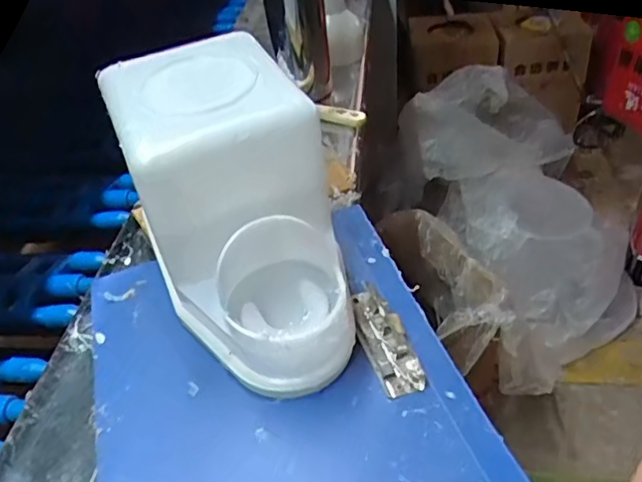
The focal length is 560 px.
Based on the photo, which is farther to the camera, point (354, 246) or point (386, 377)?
point (354, 246)

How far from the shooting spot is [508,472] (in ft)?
1.15

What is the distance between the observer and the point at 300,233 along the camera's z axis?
0.39 m

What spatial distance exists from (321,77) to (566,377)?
0.92 meters

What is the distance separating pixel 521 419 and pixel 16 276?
1.01 m

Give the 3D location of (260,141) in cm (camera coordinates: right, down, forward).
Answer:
(-4.0, -6.6, 36.8)

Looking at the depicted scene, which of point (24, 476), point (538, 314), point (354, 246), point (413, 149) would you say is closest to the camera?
point (24, 476)

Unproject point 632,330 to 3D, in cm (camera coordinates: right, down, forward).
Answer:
(75.4, 21.7, 135.0)

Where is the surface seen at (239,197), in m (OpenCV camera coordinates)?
(-0.056, -0.030, 0.383)

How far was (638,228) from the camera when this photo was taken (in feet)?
4.53

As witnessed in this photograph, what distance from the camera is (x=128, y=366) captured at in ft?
1.43

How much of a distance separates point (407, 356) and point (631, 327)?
1.17 metres

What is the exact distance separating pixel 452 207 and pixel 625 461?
2.361ft

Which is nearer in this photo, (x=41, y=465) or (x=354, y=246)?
(x=41, y=465)

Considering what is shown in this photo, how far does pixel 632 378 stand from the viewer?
1289mm

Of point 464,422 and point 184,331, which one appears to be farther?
point 184,331

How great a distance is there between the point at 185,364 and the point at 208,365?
1.9 cm

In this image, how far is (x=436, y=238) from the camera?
3.457 ft

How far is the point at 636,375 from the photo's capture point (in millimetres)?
1293

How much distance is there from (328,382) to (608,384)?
1104 mm

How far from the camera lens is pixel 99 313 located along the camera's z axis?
0.48m

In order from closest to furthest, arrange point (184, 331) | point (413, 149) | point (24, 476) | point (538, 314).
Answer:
point (24, 476) → point (184, 331) → point (538, 314) → point (413, 149)

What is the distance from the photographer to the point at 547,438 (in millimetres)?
1171
